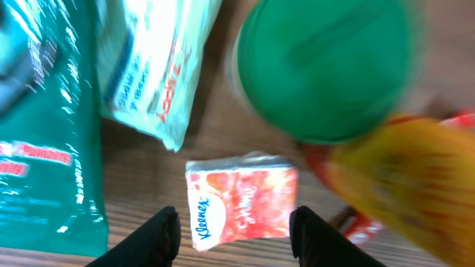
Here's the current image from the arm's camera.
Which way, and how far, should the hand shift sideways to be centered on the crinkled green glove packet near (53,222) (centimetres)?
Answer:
left 9.5 cm
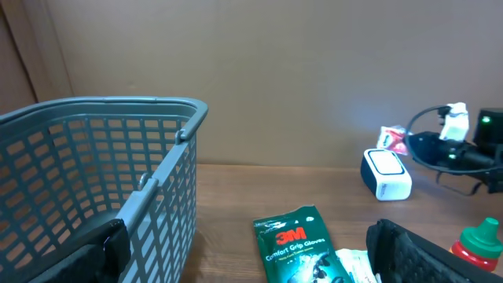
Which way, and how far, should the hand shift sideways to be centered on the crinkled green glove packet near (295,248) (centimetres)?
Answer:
right 7.9 cm
